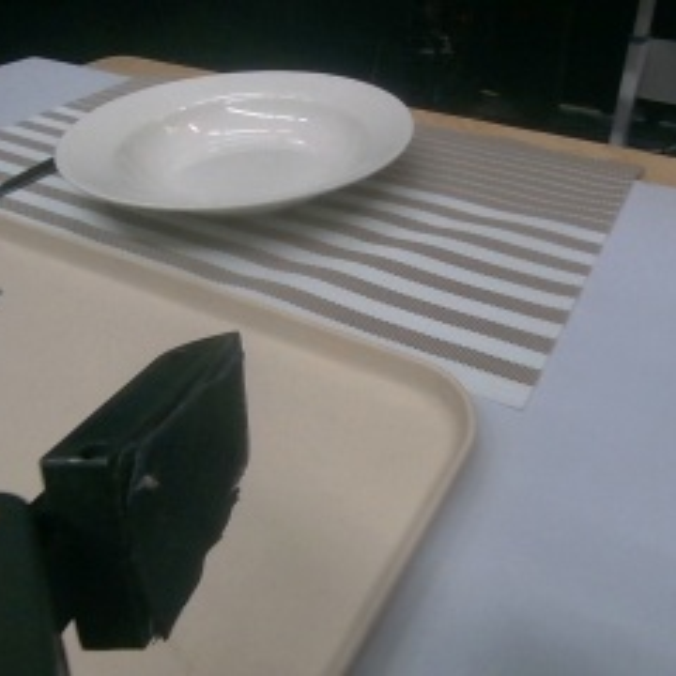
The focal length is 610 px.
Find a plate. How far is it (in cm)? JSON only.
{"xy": [238, 142], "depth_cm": 42.9}
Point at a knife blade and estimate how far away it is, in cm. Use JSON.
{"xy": [9, 190], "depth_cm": 38.7}
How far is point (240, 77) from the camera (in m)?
0.453
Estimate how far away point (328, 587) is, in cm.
18.8
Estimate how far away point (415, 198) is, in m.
0.382
